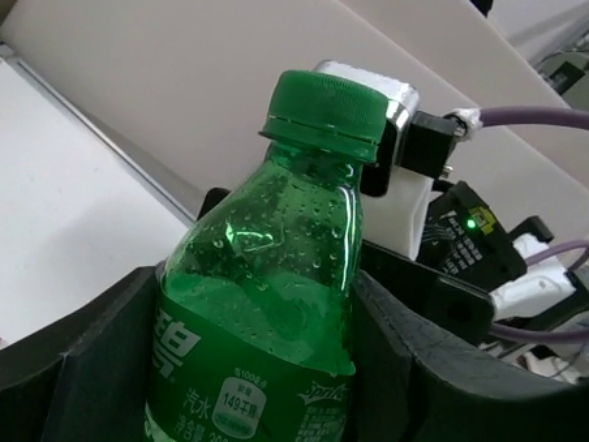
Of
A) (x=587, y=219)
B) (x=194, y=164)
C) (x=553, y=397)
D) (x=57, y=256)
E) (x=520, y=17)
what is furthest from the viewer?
(x=520, y=17)

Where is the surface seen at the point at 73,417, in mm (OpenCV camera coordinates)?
(-36, 33, 82)

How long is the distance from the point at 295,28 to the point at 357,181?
2.426 feet

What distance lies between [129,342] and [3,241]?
1.918ft

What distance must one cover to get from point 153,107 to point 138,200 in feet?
0.59

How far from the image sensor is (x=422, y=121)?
0.652 ft

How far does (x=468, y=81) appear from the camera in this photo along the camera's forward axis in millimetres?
828

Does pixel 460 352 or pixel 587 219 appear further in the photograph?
pixel 587 219

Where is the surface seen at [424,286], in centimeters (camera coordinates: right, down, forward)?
(4.8, 2.4, 19.3)

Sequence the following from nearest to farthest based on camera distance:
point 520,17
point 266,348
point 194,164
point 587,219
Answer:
point 266,348, point 194,164, point 587,219, point 520,17

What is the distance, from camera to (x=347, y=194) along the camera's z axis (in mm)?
134

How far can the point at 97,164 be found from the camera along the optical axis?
0.81 meters

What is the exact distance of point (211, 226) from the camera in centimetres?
12.9

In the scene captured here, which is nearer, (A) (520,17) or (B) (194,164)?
(B) (194,164)

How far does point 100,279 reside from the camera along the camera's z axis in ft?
2.20

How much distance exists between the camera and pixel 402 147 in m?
0.20

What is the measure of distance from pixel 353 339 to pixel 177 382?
4.4 centimetres

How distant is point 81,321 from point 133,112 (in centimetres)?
86.4

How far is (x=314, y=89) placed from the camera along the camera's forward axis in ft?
0.42

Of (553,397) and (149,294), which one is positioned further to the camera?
(149,294)

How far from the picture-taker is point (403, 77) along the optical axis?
82.8cm

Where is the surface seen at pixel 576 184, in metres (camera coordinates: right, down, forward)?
(0.512, -0.066, 0.945)
